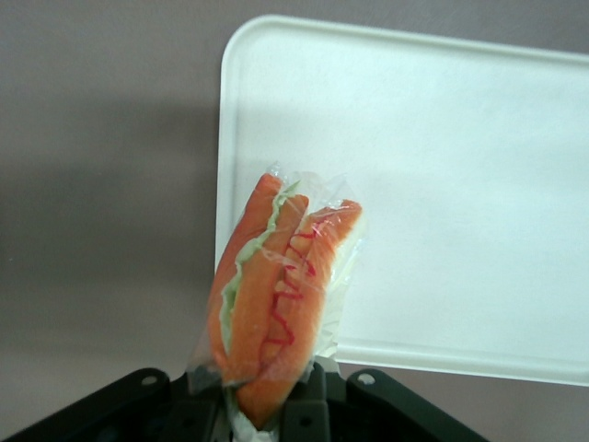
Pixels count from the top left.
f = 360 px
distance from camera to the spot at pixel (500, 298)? The spot at pixel (500, 298) sits about 30.6cm away.
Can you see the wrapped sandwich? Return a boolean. True
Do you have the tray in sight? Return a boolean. True
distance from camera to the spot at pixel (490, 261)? Approximately 29.3cm.
